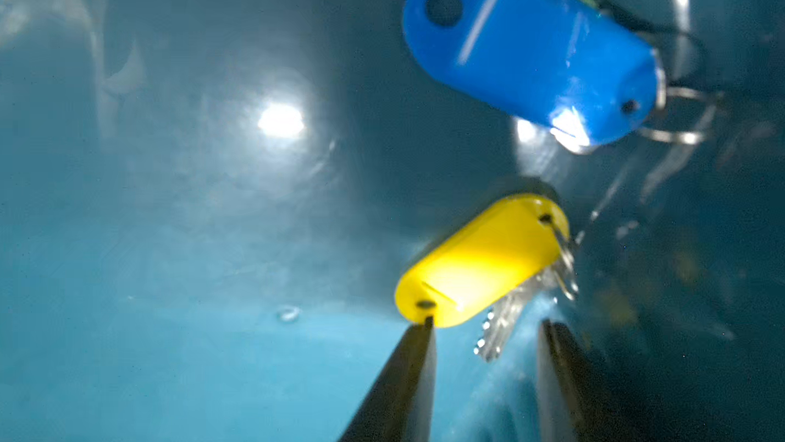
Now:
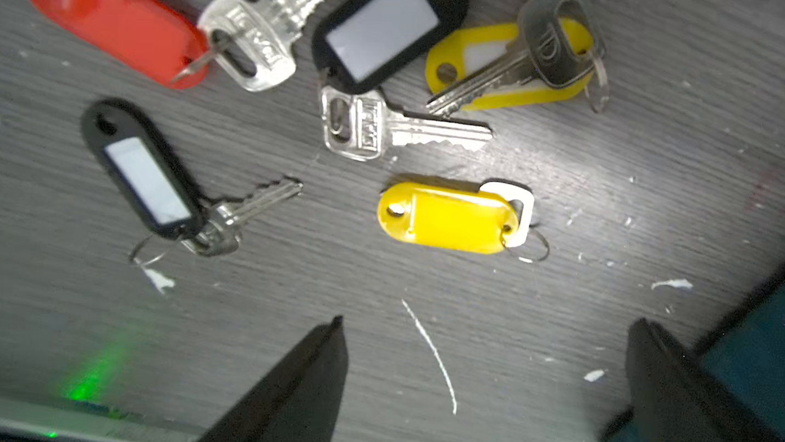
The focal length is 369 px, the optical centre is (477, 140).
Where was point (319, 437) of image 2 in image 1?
on the gripper
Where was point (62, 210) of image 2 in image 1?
out of view
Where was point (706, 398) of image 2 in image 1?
on the gripper
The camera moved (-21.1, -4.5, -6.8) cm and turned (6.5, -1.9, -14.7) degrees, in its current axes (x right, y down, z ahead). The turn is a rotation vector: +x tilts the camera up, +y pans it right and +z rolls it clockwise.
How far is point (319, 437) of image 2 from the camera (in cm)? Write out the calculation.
Same point in image 1: it moves with the camera, so can't triangulate
Estimated depth ≈ 8.3 cm
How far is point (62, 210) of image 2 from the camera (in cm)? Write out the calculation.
Same point in image 1: out of view, so can't triangulate
Estimated depth ≈ 13.2 cm
